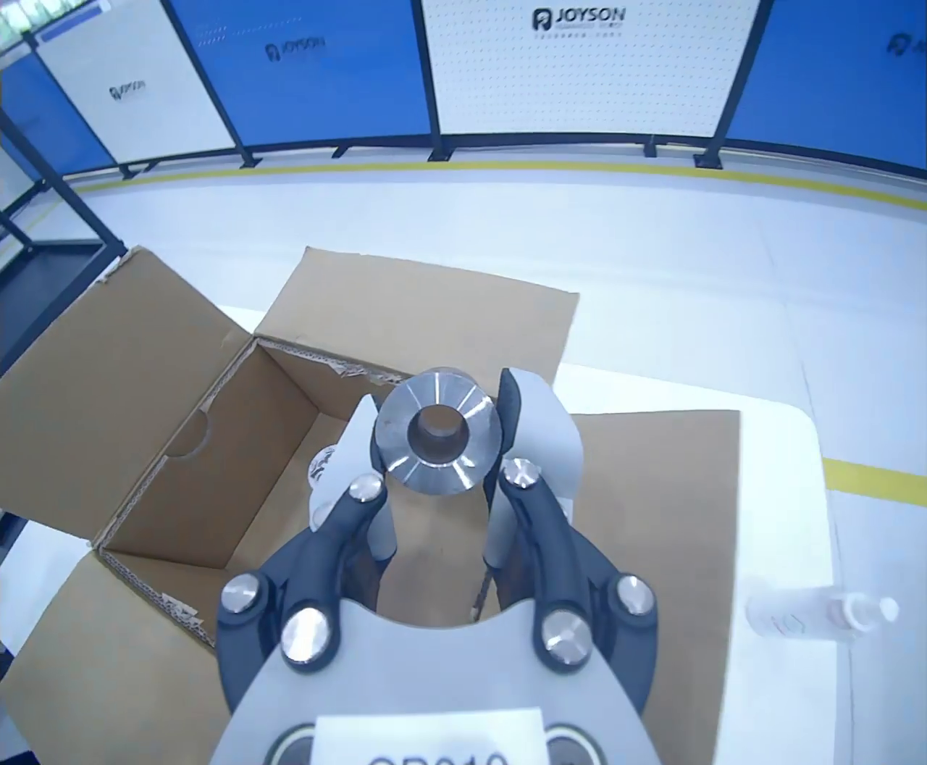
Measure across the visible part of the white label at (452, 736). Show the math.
Real size ≈ 3.5 cm
Edges: (315, 736), (546, 736)
Size in pixels = 546 - 315 = 231 px
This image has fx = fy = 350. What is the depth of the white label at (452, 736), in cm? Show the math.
Depth = focal length · real size / size in pixels = 350 · 3.5 / 231 = 5.3 cm
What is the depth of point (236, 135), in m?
2.305
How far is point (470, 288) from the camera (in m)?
0.342
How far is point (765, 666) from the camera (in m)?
0.291
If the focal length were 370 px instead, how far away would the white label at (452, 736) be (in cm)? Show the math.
Depth = focal length · real size / size in pixels = 370 · 3.5 / 231 = 5.6 cm
